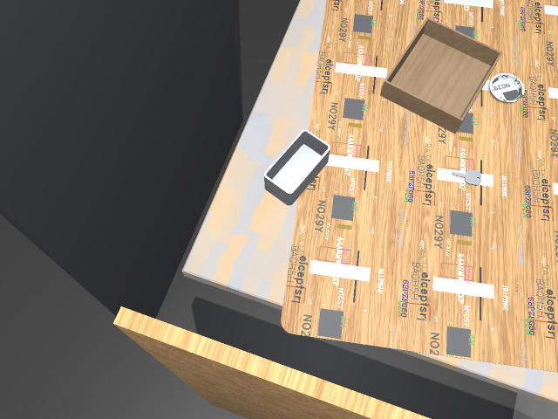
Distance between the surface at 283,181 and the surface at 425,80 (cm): 28
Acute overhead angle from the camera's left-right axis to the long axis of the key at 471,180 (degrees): 14
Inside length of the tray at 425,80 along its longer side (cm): 14
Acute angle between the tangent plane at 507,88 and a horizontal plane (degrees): 0
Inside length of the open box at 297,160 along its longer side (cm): 9
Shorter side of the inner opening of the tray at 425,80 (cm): 12
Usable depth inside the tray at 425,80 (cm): 3
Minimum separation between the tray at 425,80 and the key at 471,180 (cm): 6
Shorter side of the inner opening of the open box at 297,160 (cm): 4
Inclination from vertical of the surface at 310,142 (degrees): 1
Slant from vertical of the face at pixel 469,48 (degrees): 0
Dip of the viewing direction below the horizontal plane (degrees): 67
